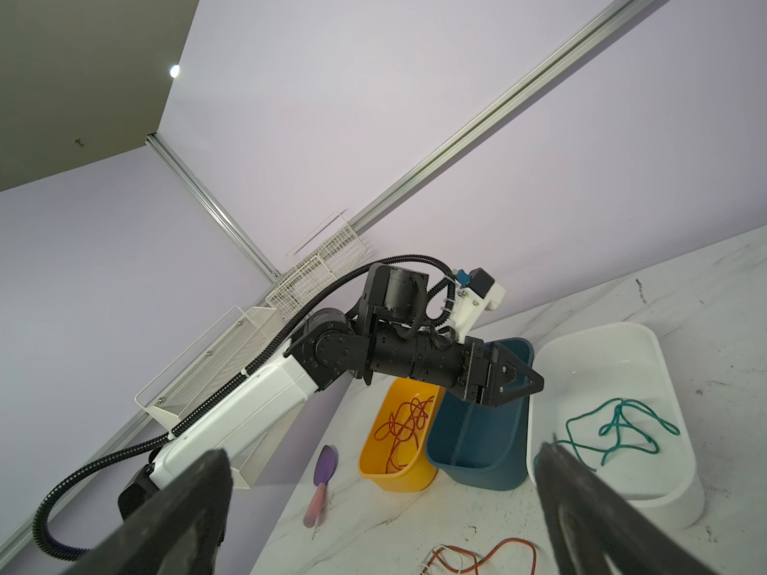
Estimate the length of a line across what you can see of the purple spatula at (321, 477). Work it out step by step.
Actual span ≈ 18.5 cm
Edge pixels: (305, 526), (332, 448)
Span in pixels = √((332 - 305)² + (526 - 448)²) = 83 px
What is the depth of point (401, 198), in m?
0.748
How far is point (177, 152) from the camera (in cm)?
96.5
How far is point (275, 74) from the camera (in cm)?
71.4
